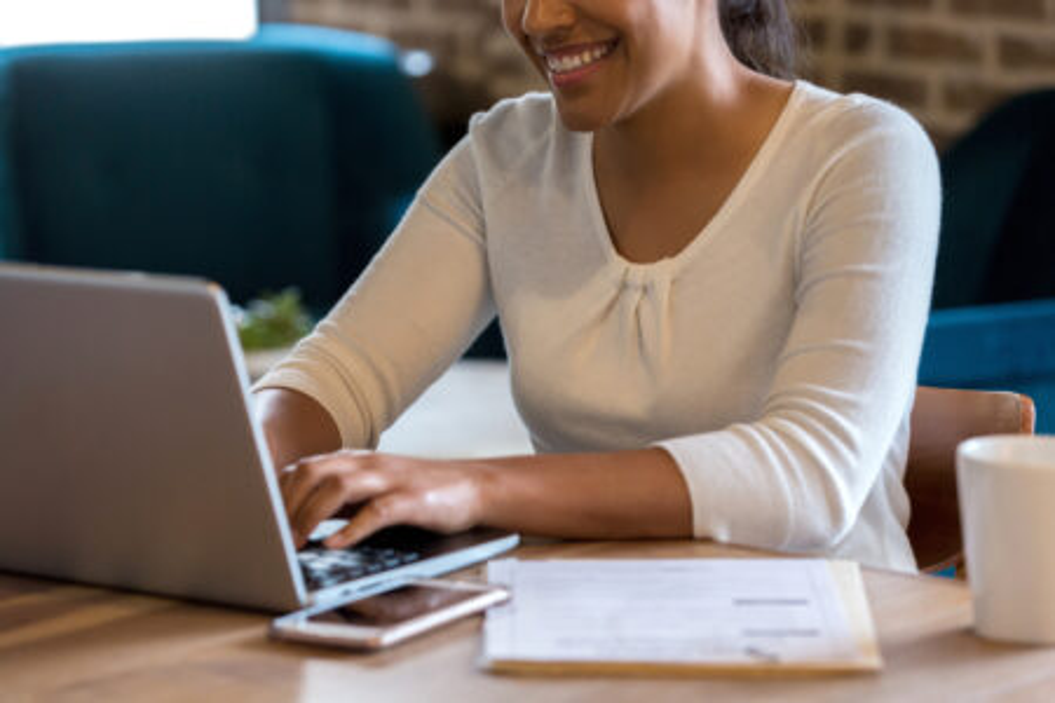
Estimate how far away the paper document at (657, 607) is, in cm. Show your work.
Edges: (484, 617), (873, 617)
Actual span parallel to the image plane ≈ 23.1 cm
Apparent span = 873 - 484 = 389 px
Focal length ≈ 2730 px
Distance = focal length * actual span / apparent span = 2730 * 23.1 / 389 = 162.1 cm
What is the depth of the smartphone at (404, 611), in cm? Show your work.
Edges: (271, 633), (509, 592)
Actual span parallel to the image plane ≈ 14.5 cm
Apparent span = sqrt((509 - 271)^2 + (633 - 592)^2) = 242 px
Distance = focal length * actual span / apparent span = 2730 * 14.5 / 242 = 163.6 cm
